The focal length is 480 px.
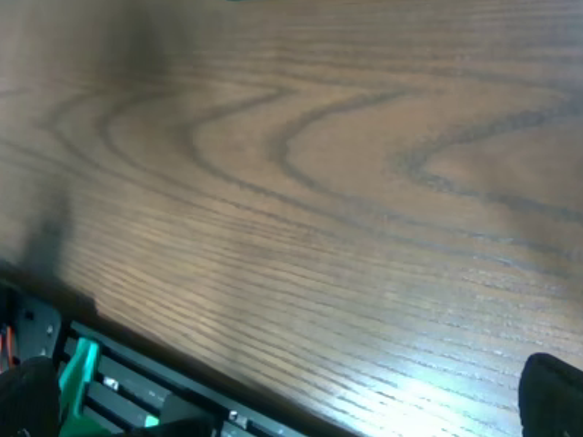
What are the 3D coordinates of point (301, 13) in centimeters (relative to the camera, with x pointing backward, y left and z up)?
(-34.5, -0.7, 14.9)

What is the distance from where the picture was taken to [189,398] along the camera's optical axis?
305mm

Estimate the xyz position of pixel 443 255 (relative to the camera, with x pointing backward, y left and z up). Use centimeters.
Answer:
(-25.9, -8.2, -2.0)

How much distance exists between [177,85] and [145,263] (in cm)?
15.2

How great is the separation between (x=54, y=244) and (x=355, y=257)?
31.0 cm

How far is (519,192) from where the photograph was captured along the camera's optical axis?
0.24m

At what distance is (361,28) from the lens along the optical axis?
31.5cm

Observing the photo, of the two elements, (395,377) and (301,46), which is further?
(301,46)

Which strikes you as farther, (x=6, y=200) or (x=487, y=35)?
(x=6, y=200)

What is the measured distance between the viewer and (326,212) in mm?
301

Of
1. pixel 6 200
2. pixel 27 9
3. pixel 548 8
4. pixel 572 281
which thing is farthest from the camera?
pixel 27 9

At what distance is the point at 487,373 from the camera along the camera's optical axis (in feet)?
0.78

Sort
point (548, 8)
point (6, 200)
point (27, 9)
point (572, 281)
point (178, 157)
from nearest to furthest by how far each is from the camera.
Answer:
1. point (572, 281)
2. point (548, 8)
3. point (178, 157)
4. point (6, 200)
5. point (27, 9)

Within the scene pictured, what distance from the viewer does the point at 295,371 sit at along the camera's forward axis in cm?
29.0

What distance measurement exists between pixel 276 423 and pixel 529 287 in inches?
6.12

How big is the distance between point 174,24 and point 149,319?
0.844 feet

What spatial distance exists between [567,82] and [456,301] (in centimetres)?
12.6

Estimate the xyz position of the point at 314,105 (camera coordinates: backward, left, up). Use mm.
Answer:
(-322, -16, 76)

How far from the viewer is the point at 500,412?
23.0 cm

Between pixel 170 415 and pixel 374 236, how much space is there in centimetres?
17.4

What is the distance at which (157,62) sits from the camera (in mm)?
421

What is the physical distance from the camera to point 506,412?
229mm

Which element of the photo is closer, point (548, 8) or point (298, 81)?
point (548, 8)
